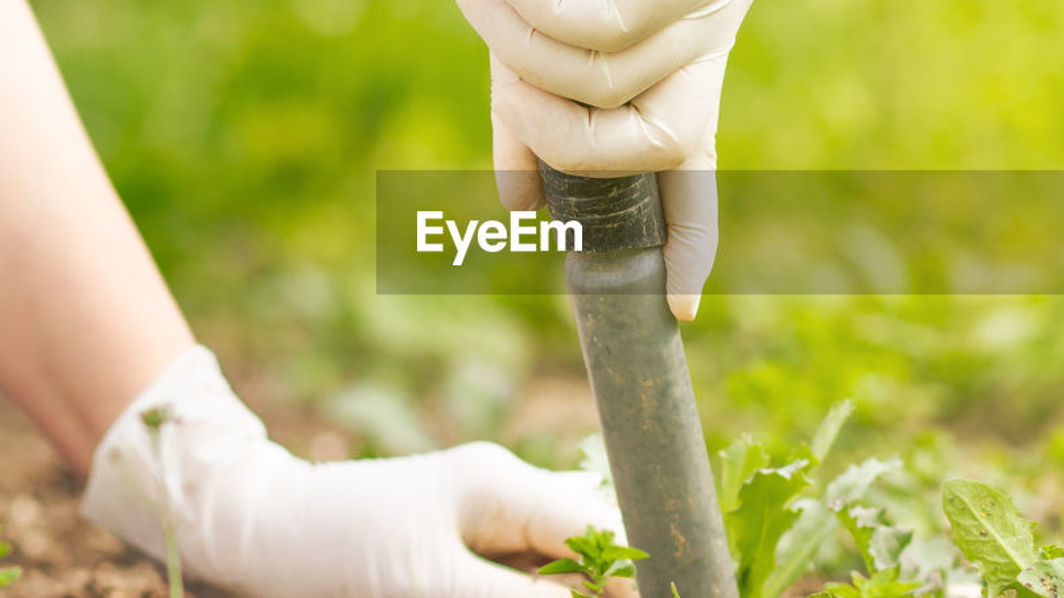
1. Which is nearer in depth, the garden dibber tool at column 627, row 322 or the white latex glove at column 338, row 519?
The garden dibber tool.
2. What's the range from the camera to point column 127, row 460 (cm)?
76.0 centimetres.
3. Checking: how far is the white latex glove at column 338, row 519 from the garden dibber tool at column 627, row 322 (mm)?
169 millimetres.
